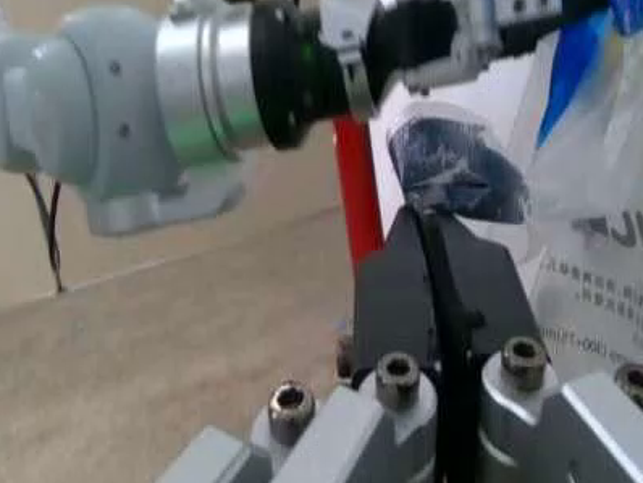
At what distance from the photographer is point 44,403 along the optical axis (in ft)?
4.394

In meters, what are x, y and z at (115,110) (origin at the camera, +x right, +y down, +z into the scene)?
(-0.115, -0.055, 0.304)

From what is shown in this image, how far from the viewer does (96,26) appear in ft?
0.993

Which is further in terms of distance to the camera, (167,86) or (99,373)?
(99,373)

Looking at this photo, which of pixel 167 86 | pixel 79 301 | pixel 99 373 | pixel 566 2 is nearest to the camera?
pixel 566 2

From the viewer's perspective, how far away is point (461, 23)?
0.739 ft

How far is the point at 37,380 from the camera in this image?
58.14 inches

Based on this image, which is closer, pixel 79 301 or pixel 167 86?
pixel 167 86

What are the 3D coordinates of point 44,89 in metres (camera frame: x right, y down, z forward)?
(-0.153, -0.064, 0.302)

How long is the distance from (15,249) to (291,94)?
224.5 cm

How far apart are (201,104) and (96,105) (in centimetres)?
6.0

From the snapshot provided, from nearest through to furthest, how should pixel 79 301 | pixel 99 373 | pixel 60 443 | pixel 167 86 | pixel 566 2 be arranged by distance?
1. pixel 566 2
2. pixel 167 86
3. pixel 60 443
4. pixel 99 373
5. pixel 79 301

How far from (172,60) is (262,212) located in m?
2.070

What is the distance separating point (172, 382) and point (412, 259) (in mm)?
1226

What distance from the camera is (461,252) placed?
0.116 metres

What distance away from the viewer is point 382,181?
1.035m

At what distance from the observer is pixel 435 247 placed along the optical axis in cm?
11.8

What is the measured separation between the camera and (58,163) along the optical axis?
1.022 ft

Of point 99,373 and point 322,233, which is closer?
point 99,373

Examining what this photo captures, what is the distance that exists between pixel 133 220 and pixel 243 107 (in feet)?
0.296

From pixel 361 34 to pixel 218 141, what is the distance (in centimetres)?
9.6

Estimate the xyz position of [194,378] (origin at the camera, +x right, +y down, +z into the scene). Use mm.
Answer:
(-288, 236, 1240)

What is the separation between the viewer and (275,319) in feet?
4.716
